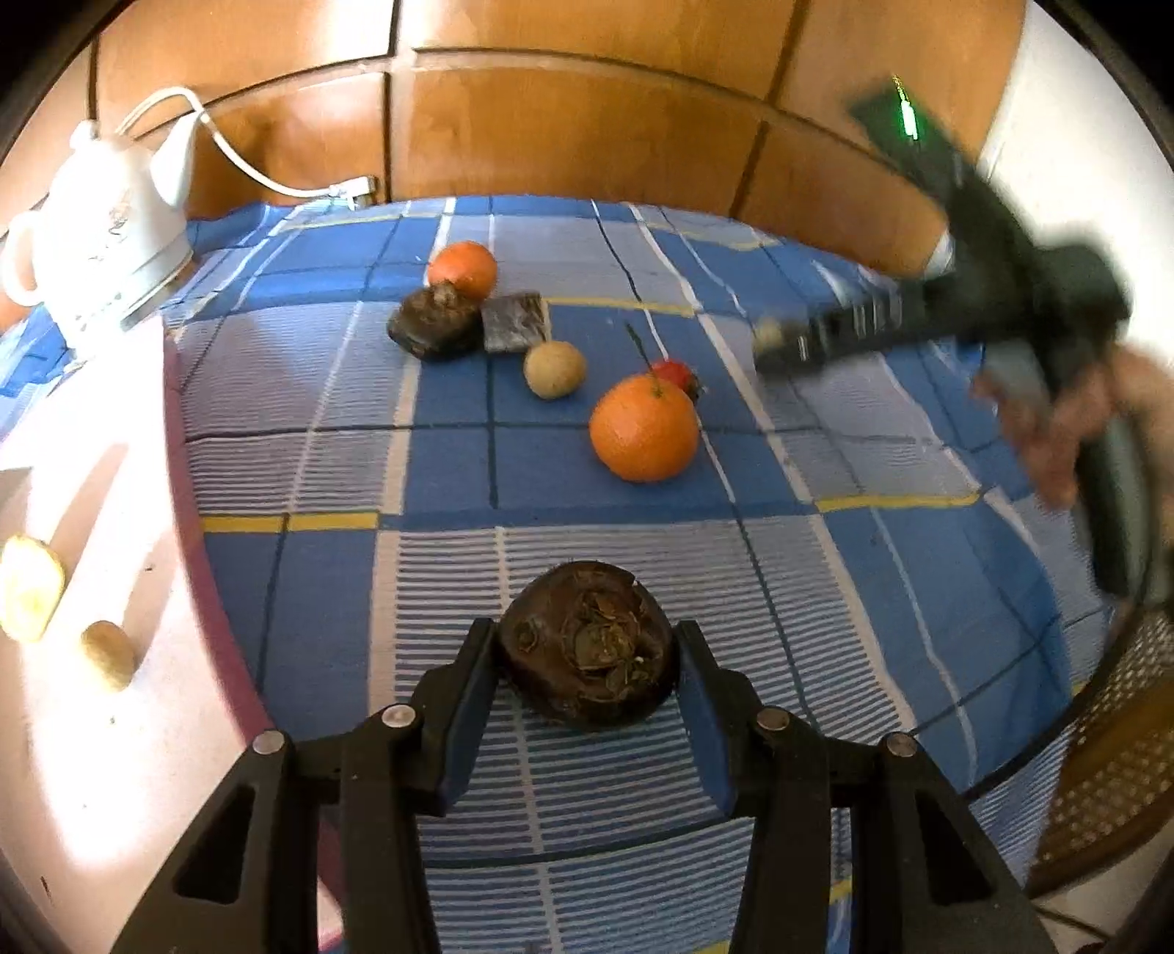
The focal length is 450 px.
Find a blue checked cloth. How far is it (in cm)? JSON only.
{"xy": [439, 468], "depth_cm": 16.4}
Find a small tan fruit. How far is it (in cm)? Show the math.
Position in the image: (555, 369)
Opposite edges: (524, 380), (584, 356)
Span in pixels = sqrt((584 - 524)^2 + (380 - 356)^2) = 65 px
True span: about 2.8 cm
Distance from the camera = focal length * true span / span in pixels = 450 * 2.8 / 65 = 19.4 cm
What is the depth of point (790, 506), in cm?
18.5
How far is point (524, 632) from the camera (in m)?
0.105
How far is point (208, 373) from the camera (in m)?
0.171
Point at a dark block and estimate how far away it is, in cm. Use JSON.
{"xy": [516, 321], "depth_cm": 18.7}
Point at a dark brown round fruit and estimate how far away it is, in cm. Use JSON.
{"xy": [590, 651], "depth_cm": 10.0}
